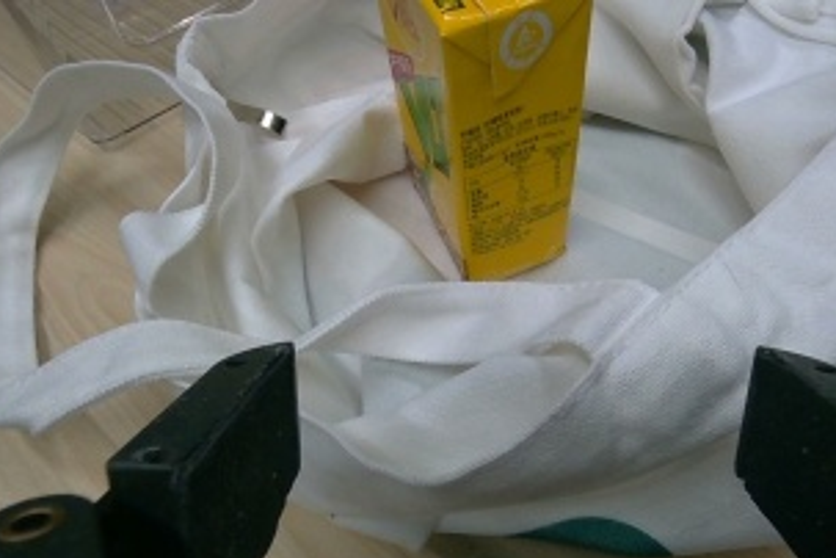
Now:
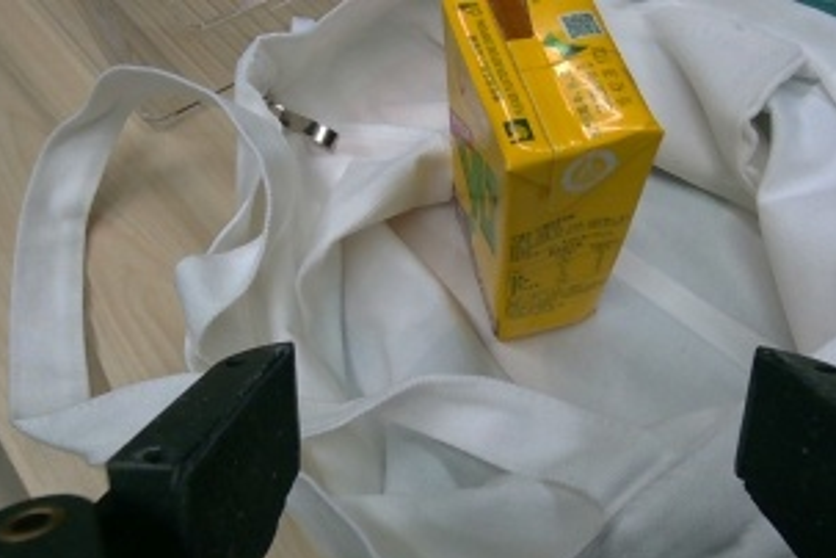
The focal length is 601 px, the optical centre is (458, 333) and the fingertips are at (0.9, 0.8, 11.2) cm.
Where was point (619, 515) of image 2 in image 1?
[610, 354]
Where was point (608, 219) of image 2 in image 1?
[556, 113]
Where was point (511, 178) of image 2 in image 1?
[447, 48]
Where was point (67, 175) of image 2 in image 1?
[13, 190]
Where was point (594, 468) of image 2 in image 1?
[577, 321]
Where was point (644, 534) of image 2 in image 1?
[641, 373]
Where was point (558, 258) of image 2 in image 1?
[514, 166]
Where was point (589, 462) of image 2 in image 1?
[571, 320]
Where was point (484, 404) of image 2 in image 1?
[455, 311]
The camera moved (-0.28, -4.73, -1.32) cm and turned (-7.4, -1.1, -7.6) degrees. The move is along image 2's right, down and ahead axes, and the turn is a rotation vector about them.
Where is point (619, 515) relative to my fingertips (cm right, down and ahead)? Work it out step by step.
Match in image 1: (610, 354)
Lens distortion: small
Without the rotation = (610, 354) rotated by (7.4, 1.1, 7.6) degrees = (624, 297)
Parallax in y = 297 - 515 = -218 px
Pixels from centre = 297 - 333 = -36 px
Depth = (focal length · move down - pixels from centre · move ahead) / parallax = (601 · (-4.73) - (-36) · (-1.32)) / (-218) = (-2842.73 - 47.52) / (-218) = -2890.25 / (-218) = 13.3 cm
Right of the camera = (x - centre x) · depth / focal length = (619 - 458) · 13.3 / 601 = 3.6 cm
Down from the camera = (y - centre y) · depth / focal length = (515 - 333) · 13.3 / 601 = 4.0 cm
Offset = (right, down, depth) - fingertips = (3.6, 4.0, 13.3) - (0.9, 0.8, 11.2) = (2.7, 3.2, 2.1) cm
Between the fingers? no
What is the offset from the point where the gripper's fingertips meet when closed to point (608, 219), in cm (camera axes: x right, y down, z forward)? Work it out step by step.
Match in image 1: (556, 113)
Lens distortion: small
Without the rotation = (556, 113) rotated by (7.4, 1.1, 7.6) degrees = (609, 36)
Parallax in y = 36 - 219 = -183 px
Pixels from centre = 36 - 333 = -297 px
Depth = (focal length · move down - pixels from centre · move ahead) / parallax = (601 · (-4.73) - (-297) · (-1.32)) / (-183) = (-2842.73 - 392.04) / (-183) = -3234.77 / (-183) = 17.7 cm
Right of the camera = (x - centre x) · depth / focal length = (608 - 458) · 17.7 / 601 = 4.4 cm
Down from the camera = (y - centre y) · depth / focal length = (219 - 333) · 17.7 / 601 = -3.4 cm
Offset = (right, down, depth) - fingertips = (4.4, -3.4, 17.7) - (0.9, 0.8, 11.2) = (3.5, -4.2, 6.5) cm
Between the fingers? no
